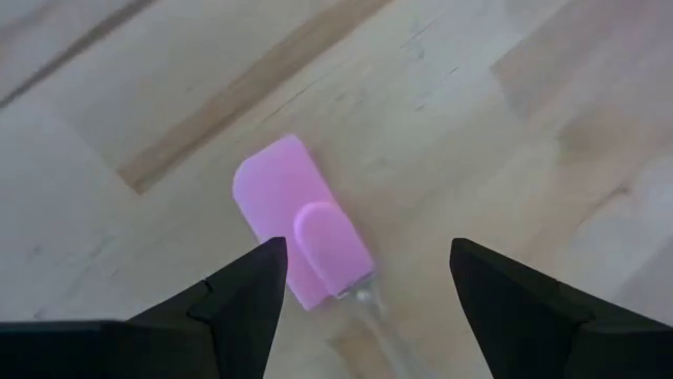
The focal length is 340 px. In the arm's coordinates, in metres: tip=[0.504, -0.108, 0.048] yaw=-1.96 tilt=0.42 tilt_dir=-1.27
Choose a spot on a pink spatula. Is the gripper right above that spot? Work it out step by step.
Pink spatula: pixel (300, 215)
Where the gripper would land: (347, 238)
Offset right in the image ≈ -0.018 m
Offset up in the image ≈ 0.010 m
Image right, in the arm's axes = (cos(yaw), sin(yaw)) = (cos(-1.96), sin(-1.96)) = (-0.379, -0.925)
Image up, in the arm's axes = (-sin(yaw), cos(yaw)) = (0.925, -0.379)
Move = offset right · image right + offset up · image up = -0.018 · (-0.379, -0.925) + 0.010 · (0.925, -0.379) = (0.016, 0.013) m
Goal = tip + move = (0.504, -0.108) + (0.016, 0.013) = (0.520, -0.095) m
Length of the move = √(0.016² + 0.013²) = 0.021 m
Lined up (within 0.02 m)? 0.021 ≥ 0.02, so no
